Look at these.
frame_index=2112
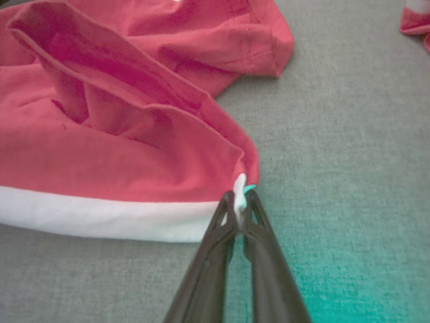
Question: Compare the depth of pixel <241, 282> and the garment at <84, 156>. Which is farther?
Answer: garment at <84, 156>

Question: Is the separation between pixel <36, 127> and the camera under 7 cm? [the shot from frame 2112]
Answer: no

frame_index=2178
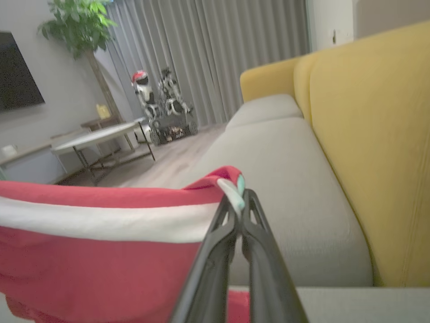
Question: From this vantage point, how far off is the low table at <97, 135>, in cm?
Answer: 216.0

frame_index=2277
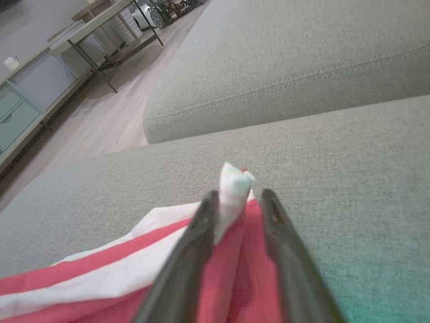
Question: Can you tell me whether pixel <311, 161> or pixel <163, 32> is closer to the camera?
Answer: pixel <311, 161>

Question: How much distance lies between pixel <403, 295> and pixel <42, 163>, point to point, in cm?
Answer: 208.2

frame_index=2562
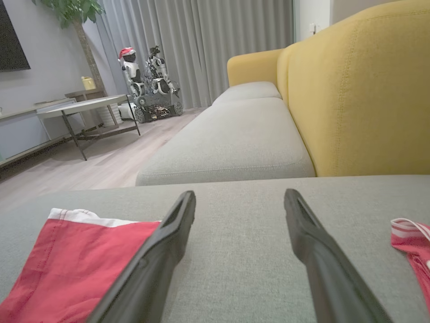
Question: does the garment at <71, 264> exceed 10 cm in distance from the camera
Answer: yes

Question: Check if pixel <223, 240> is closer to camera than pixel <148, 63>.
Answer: yes

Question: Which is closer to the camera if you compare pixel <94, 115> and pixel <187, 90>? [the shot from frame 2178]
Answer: pixel <94, 115>

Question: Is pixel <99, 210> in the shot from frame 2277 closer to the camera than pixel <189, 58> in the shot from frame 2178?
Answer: yes

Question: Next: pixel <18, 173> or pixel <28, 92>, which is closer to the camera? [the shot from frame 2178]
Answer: pixel <18, 173>

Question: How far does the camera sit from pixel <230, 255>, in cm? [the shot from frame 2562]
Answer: 26.7

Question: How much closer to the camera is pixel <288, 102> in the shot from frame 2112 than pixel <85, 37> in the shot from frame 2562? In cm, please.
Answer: 303.2

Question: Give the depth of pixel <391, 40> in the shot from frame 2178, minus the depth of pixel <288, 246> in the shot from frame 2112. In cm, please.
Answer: 29.0

